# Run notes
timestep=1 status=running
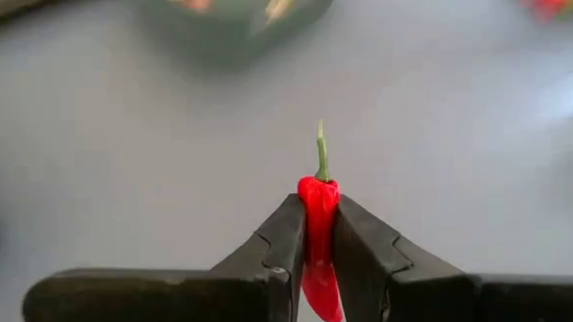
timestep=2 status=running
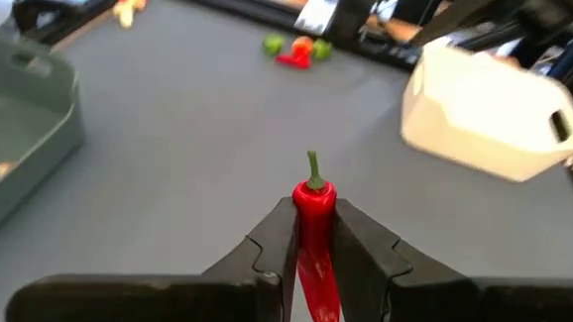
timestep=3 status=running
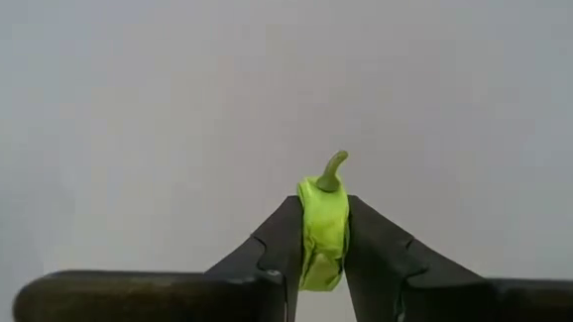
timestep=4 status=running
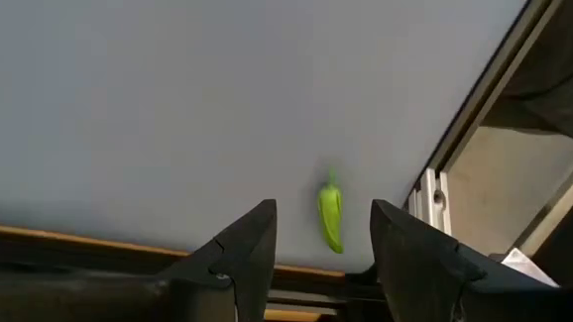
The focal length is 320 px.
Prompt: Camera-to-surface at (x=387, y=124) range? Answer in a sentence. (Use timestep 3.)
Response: The camera sees the surface at (x=387, y=124) at a depth of 18.9cm.

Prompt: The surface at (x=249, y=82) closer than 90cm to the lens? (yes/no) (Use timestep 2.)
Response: yes

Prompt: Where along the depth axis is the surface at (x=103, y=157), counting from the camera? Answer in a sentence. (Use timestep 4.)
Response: The distance between the lens and the surface at (x=103, y=157) is 16.8cm.

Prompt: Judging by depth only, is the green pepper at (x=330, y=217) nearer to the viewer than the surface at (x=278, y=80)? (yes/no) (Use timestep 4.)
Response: no

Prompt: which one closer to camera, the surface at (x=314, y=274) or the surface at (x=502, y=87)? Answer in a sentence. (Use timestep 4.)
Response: From the camera's viewpoint, the closer of the surface at (x=314, y=274) and the surface at (x=502, y=87) is the surface at (x=502, y=87).

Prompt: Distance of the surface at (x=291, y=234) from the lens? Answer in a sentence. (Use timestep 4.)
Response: The z-distance from the camera to the surface at (x=291, y=234) is 23.3cm.

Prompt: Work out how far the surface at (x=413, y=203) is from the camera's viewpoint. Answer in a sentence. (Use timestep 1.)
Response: The camera sees the surface at (x=413, y=203) at a depth of 25.8cm.

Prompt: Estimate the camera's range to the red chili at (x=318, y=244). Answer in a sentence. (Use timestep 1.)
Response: From the look of it, the red chili at (x=318, y=244) is 9.5cm from the camera.

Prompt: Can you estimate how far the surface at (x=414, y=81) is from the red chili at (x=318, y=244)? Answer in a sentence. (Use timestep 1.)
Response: The distance from the red chili at (x=318, y=244) to the surface at (x=414, y=81) is 27.1cm.

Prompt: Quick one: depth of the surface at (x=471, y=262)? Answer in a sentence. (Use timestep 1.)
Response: The picture puts the surface at (x=471, y=262) at a depth of 24.7cm.

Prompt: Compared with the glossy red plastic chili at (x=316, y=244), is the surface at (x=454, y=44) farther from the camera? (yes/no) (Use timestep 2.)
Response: yes

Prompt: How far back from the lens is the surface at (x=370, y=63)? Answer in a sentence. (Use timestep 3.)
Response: From the lens, the surface at (x=370, y=63) is about 18.4cm away.

